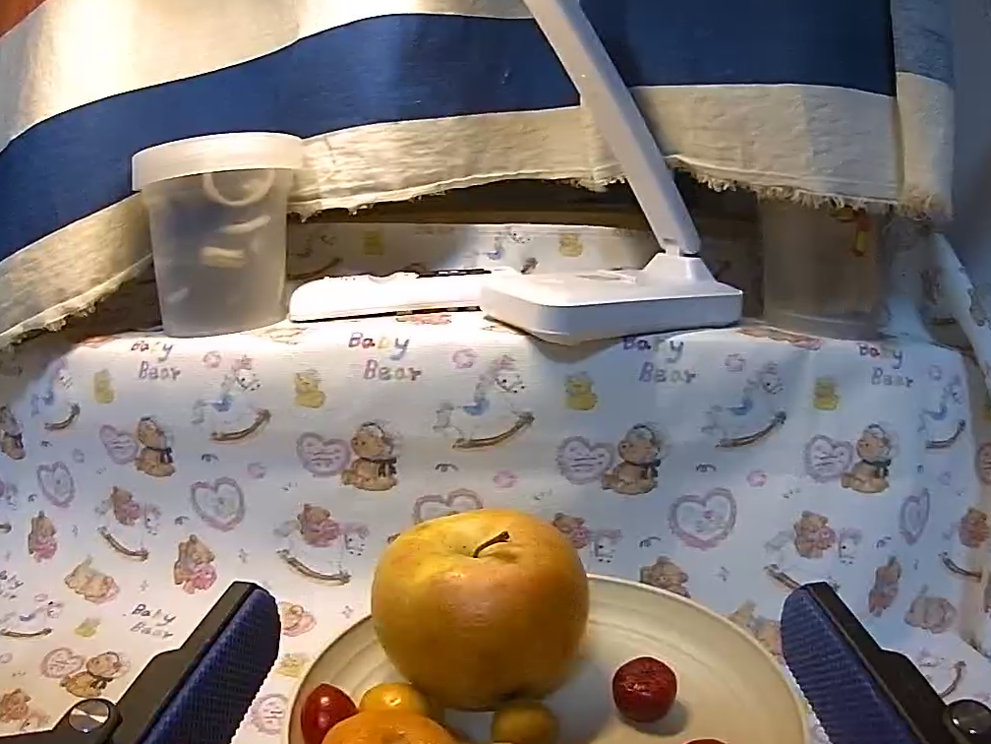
Operator: Does the lidded plastic tub located at (222, 238) need moving right or left to be centred horizontally in the frame?
Robot: Right
Operator: Using the big yellow apple located at (477, 608) as the anchor, say whether the lidded plastic tub located at (222, 238) is right or left of it in the image.
Robot: Left
Operator: To end up at the lidded plastic tub located at (222, 238), should the lit white desk lamp located at (611, 298) be nudged left or right?
Robot: Left
Operator: To get the big yellow apple located at (477, 608) onto the lit white desk lamp located at (611, 298), is the required image direction down or up?
Robot: Up
Operator: With an aperture of 5 inches, is the gripper too narrow for the big yellow apple located at (477, 608)? True or false?
Robot: False
Operator: Judging by the image, which way, down or up, should the lidded plastic tub located at (222, 238) go to reach the big yellow apple located at (477, 608)?
Robot: Down
